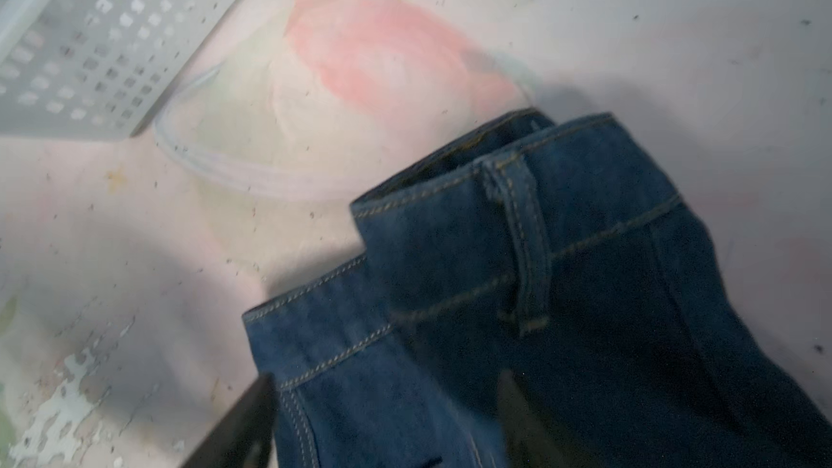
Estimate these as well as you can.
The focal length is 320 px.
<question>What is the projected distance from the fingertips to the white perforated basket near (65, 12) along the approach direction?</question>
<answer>127 millimeters forward.</answer>
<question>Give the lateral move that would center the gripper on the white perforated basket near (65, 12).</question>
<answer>It comes to 158 millimeters to the left.</answer>
